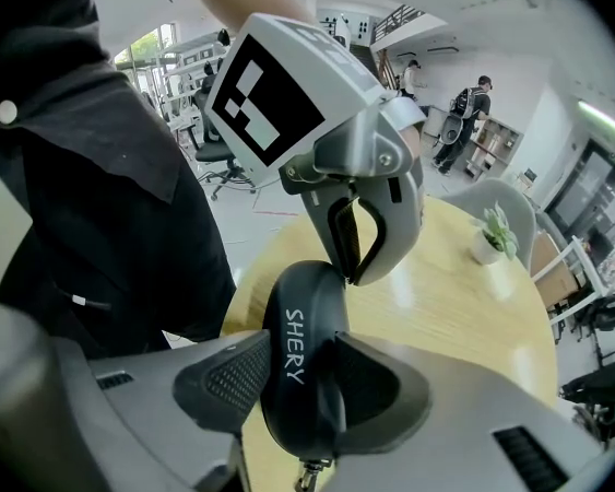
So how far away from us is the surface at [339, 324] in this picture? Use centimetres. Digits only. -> 11.3
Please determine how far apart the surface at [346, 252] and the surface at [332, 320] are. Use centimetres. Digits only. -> 6.5
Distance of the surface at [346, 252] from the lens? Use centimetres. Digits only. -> 15.1
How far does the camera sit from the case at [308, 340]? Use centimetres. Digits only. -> 10.4
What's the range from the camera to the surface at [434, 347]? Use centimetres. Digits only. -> 14.5
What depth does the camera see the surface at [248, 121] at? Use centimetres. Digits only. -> 10.2
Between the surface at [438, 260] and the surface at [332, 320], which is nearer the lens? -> surface at [332, 320]
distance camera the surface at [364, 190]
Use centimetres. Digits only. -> 11.5
